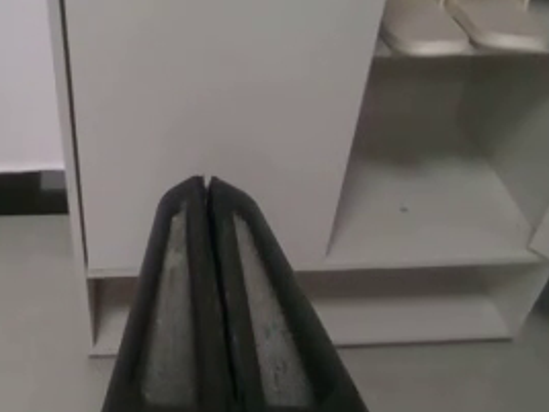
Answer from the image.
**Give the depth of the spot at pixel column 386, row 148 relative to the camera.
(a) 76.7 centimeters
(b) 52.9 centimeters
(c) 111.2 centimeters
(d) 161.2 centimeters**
(a)

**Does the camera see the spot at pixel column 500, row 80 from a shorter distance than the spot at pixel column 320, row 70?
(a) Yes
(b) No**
(b)

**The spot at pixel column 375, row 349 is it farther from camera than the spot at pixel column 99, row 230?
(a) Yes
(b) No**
(a)

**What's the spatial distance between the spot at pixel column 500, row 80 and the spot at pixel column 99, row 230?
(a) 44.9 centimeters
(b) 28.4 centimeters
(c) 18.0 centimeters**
(a)

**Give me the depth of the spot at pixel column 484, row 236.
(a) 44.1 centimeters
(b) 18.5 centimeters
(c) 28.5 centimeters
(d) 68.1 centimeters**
(d)

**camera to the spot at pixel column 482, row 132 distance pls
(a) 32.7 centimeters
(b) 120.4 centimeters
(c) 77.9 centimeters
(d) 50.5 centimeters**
(c)

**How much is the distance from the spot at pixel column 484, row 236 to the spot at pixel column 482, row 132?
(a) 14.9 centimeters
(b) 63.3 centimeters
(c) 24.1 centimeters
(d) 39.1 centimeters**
(a)

